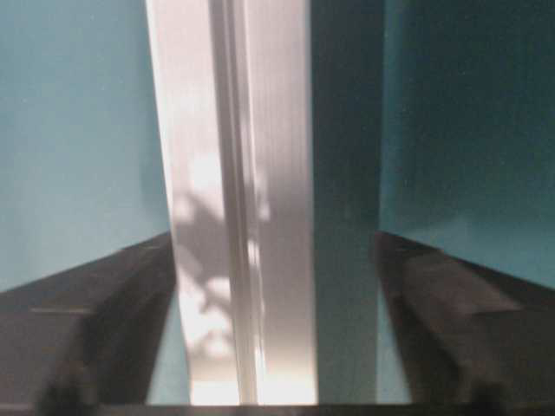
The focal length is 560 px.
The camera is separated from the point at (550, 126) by 6 in.
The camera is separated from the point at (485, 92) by 6 in.
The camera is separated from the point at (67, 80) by 6 in.
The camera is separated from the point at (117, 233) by 7 in.
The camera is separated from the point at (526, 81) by 6 in.
